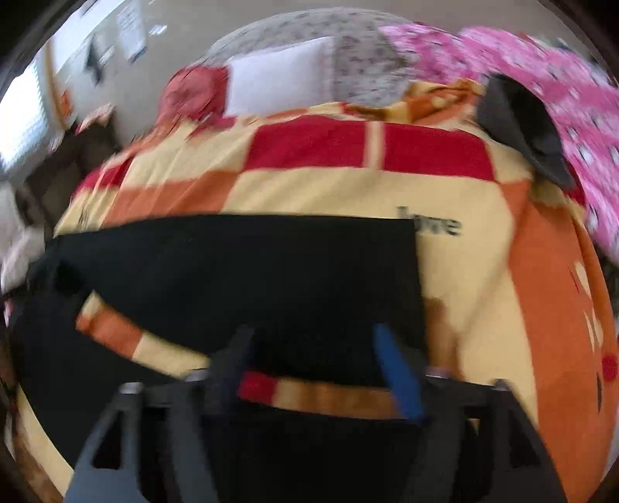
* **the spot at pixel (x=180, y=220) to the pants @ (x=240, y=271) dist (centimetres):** 8.7
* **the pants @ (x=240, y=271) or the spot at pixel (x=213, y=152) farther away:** spot at pixel (x=213, y=152)
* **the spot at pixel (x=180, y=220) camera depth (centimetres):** 17.9
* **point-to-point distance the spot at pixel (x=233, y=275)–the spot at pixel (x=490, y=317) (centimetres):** 16.5
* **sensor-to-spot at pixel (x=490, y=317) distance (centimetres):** 11.6
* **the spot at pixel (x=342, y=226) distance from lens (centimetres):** 15.8
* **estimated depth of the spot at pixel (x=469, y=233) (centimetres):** 15.8
